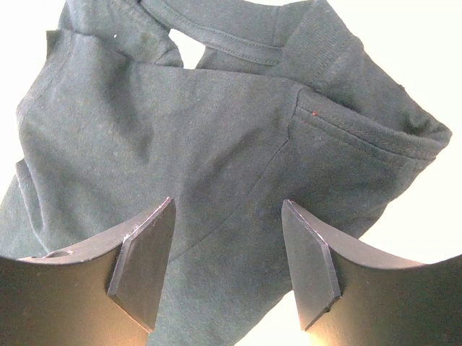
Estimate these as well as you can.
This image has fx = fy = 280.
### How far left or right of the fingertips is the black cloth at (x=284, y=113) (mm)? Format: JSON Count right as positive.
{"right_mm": 29}

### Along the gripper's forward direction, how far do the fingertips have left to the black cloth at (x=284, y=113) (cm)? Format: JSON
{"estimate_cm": 3.3}

